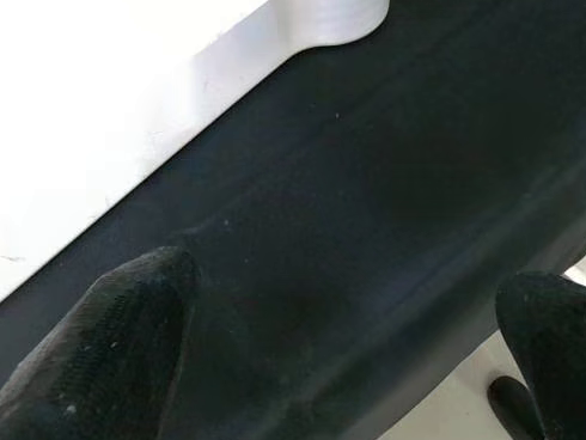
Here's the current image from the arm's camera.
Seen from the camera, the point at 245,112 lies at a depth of 20.4 cm.
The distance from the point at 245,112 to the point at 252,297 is 8.0 cm.
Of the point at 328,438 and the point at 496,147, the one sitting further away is the point at 496,147.
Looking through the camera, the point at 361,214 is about 17.7 cm away.
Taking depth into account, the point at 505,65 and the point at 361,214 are 9.5 cm apart.
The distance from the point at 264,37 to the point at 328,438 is 15.0 cm.
